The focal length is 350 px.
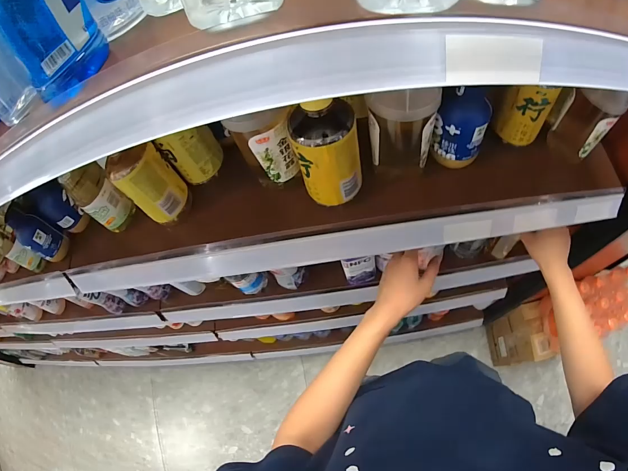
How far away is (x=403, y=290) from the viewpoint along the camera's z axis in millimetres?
448

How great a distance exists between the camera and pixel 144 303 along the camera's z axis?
77.2 centimetres

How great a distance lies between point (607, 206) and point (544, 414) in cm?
133.5

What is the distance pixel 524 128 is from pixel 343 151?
0.799ft

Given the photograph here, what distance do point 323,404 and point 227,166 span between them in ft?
1.091

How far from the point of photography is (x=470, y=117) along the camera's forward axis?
0.331 meters

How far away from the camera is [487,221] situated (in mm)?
399

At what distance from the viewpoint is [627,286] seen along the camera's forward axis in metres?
0.654

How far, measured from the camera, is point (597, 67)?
15.1 cm

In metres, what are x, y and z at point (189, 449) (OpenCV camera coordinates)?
(-0.695, 1.056, 1.435)

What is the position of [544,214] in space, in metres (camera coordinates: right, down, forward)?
(0.299, -0.030, 0.380)

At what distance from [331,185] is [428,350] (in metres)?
1.244

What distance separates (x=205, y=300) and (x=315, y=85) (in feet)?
2.308

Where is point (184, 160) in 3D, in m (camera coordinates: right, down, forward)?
(-0.169, -0.094, 0.415)

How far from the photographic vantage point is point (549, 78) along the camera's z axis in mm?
162

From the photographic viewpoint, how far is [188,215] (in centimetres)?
48.2

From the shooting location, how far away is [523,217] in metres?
0.388
